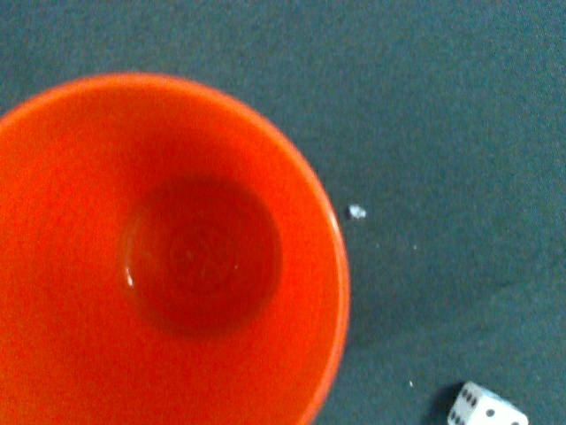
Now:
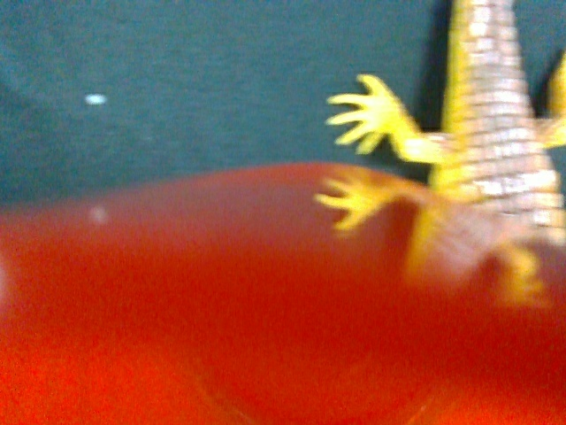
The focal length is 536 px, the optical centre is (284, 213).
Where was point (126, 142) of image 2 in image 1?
[392, 254]
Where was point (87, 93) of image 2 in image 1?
[346, 204]
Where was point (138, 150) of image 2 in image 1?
[407, 263]
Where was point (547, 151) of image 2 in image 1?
out of view
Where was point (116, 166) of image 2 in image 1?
[384, 282]
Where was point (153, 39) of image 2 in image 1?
[413, 138]
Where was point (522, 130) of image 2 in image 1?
out of view
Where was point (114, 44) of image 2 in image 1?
[371, 148]
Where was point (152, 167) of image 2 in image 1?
[424, 280]
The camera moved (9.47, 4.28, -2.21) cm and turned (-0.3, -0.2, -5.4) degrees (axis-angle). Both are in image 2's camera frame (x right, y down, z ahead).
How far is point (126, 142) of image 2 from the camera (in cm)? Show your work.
Same point in image 1: (392, 254)
Lens distortion: small
Corrected for the turn = (392, 254) rotated by (0.3, 0.2, 5.4) degrees = (390, 261)
Disparity in x = 390 − 126 = 264 px
Pixels from centre = 390 − 284 = 106 px
Depth = (focal length × move right − pixels from centre × move ahead) ÷ disparity = (536 × 9.47 − 106 × (-2.21)) ÷ 264 = (5075.92 − (-234.26)) ÷ 264 = 5310.18 ÷ 264 = 20.1 cm
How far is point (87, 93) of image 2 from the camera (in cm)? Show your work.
Same point in image 1: (346, 204)
Lens distortion: small
Corrected for the turn = (346, 204) rotated by (0.3, 0.2, 5.4) degrees = (349, 207)
Disparity in x = 349 − 87 = 262 px
Pixels from centre = 349 − 284 = 65 px
Depth = (focal length × move right − pixels from centre × move ahead) ÷ disparity = (536 × 9.47 − 65 × (-2.21)) ÷ 262 = (5075.92 − (-143.65)) ÷ 262 = 5219.57 ÷ 262 = 19.9 cm
